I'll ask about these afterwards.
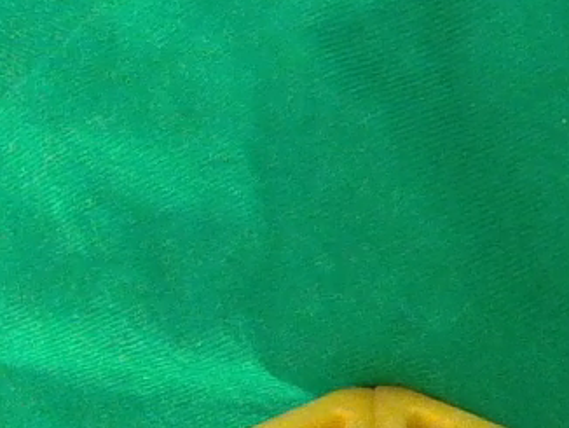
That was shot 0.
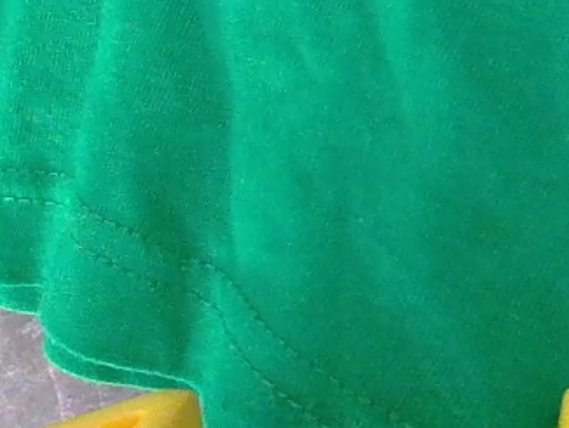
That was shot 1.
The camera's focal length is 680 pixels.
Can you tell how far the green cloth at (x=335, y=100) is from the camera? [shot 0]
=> 3.6 in
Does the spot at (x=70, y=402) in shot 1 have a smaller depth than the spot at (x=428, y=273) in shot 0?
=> nope
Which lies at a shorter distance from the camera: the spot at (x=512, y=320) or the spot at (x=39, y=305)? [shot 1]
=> the spot at (x=512, y=320)
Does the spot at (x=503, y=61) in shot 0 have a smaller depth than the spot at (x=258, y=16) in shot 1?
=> yep
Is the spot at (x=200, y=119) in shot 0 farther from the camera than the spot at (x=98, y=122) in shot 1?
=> nope
